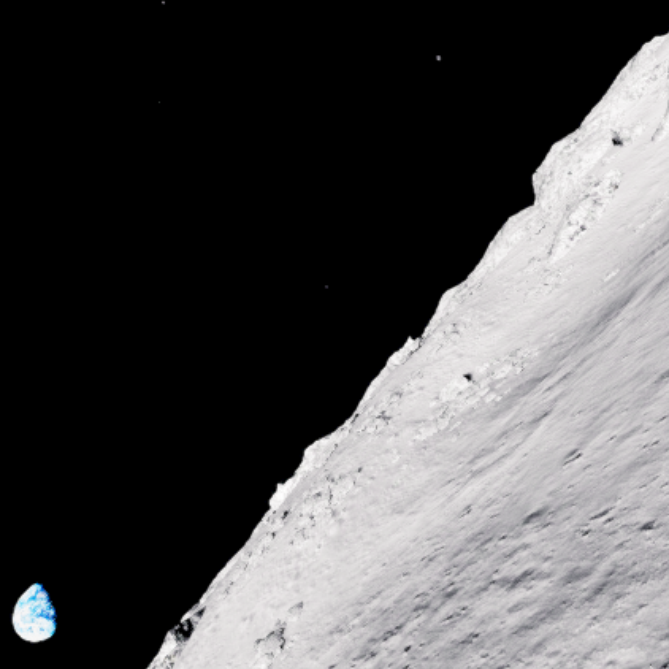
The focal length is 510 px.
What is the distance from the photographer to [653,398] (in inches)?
595

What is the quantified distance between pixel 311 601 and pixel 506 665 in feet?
70.3

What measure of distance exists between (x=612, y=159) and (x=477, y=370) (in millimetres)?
32789

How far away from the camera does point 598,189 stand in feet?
158

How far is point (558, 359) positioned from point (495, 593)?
18.8 metres

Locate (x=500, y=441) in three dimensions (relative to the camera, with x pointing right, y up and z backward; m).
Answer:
(8.85, -5.71, -25.73)

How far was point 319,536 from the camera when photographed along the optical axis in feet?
119

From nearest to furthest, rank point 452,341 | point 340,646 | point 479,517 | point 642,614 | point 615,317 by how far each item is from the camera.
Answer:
point 642,614, point 479,517, point 340,646, point 615,317, point 452,341

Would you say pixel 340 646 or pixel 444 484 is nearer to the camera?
pixel 340 646

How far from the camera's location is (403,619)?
18090 mm

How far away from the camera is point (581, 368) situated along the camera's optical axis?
24.0 m

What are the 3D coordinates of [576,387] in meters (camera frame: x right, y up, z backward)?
(11.23, -2.50, -22.31)

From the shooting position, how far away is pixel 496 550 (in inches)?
619

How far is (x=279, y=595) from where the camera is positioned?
112ft

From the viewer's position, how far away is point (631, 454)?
13585 mm

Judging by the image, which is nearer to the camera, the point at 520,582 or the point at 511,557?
the point at 520,582

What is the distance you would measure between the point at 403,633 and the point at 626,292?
74.0ft

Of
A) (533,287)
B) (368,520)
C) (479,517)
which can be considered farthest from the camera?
(533,287)

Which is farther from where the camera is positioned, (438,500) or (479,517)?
(438,500)

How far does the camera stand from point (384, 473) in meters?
35.9

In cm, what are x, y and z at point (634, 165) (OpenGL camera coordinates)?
(2980, 1645, -4845)

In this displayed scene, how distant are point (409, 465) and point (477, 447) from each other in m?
6.99

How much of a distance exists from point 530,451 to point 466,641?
9.72 m
